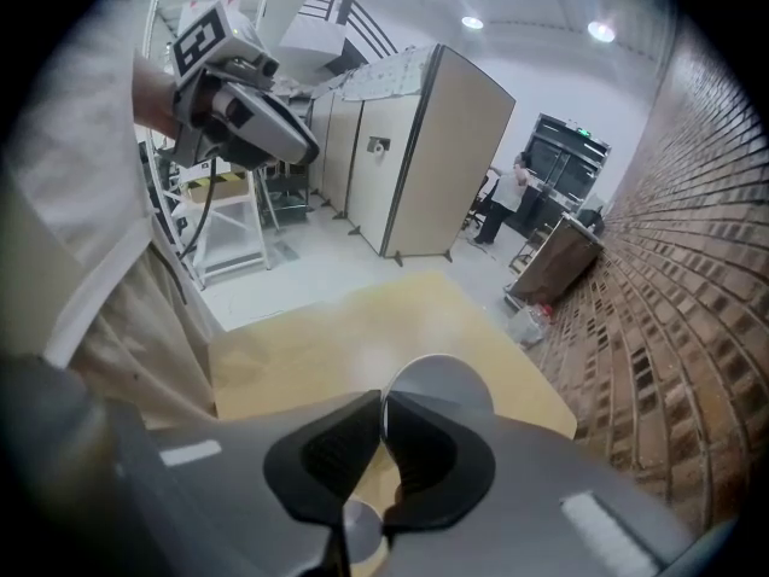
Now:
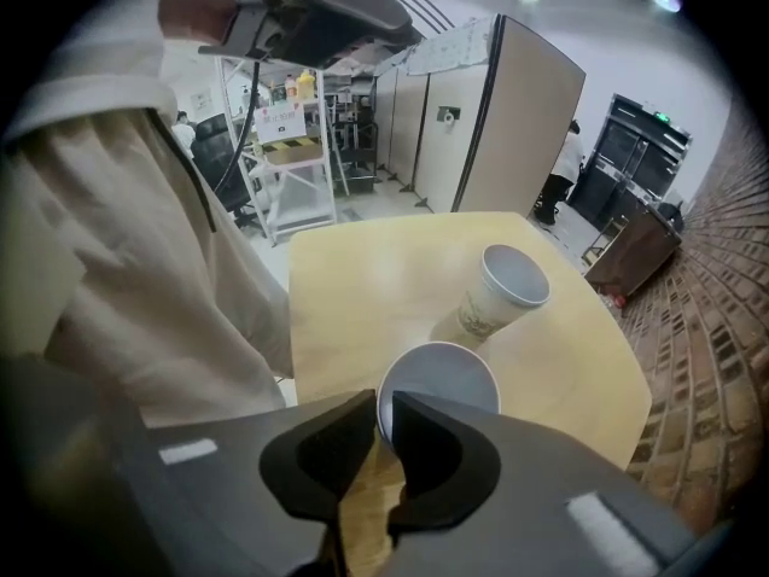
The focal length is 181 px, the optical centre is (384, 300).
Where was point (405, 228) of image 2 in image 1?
[317, 323]
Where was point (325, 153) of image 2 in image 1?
[251, 190]
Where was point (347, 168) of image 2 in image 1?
[277, 197]
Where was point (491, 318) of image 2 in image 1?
hidden
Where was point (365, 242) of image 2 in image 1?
[278, 349]
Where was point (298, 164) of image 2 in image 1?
[224, 201]
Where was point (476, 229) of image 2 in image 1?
[390, 307]
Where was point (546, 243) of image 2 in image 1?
[462, 300]
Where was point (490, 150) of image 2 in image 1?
[418, 181]
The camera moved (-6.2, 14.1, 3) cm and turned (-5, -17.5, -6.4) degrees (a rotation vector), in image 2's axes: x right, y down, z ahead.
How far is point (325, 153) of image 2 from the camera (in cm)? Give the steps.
Match in image 1: (251, 190)
Lens distortion: too large to triangulate
Estimated depth ~ 103.3 cm
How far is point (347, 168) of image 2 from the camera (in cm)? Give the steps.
Match in image 1: (277, 197)
Lens distortion: too large to triangulate
Estimated depth ~ 197.8 cm
